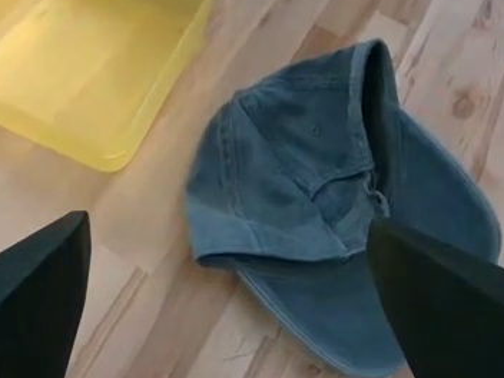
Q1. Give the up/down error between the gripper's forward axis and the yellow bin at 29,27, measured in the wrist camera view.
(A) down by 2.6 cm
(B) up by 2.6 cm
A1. (B)

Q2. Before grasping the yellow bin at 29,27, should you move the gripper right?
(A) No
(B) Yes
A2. (A)

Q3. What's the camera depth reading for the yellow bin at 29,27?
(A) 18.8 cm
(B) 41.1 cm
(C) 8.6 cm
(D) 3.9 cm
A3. (B)

